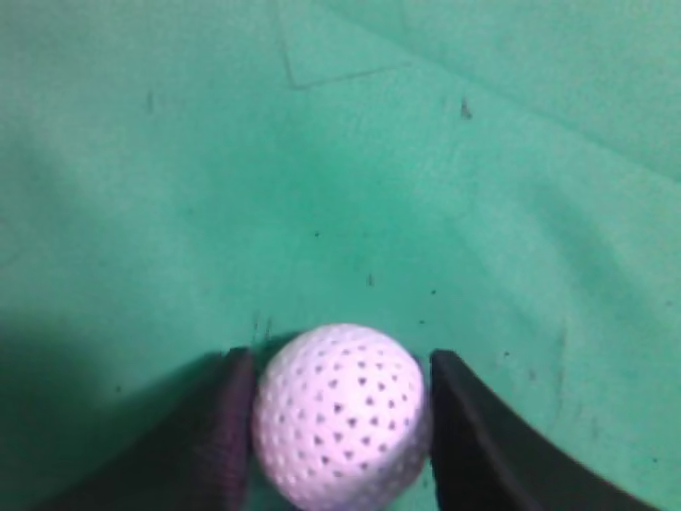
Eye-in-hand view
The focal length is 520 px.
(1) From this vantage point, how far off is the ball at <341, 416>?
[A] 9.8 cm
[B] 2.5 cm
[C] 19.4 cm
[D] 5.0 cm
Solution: A
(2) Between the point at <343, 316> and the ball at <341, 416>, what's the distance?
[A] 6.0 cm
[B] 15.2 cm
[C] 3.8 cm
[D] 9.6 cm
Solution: C
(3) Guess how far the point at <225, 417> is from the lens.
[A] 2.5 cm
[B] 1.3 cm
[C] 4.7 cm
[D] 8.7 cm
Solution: D
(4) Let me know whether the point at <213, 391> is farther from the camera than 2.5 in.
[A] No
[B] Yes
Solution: B
